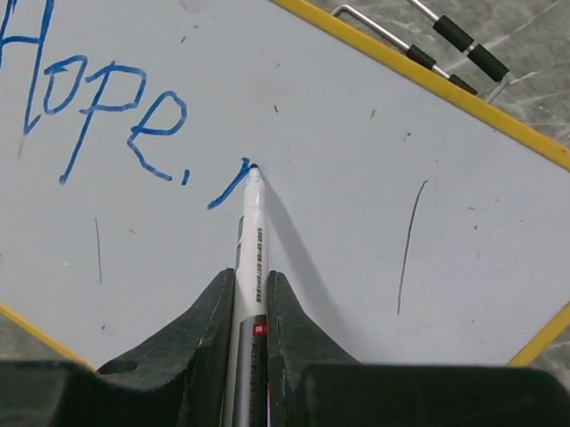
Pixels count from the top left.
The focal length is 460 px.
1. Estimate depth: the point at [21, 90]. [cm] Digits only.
20
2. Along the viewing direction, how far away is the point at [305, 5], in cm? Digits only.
17
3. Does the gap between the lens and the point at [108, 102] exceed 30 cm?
no
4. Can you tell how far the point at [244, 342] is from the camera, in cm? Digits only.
11
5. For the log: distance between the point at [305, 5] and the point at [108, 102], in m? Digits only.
0.09
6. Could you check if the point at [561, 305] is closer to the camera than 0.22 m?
yes
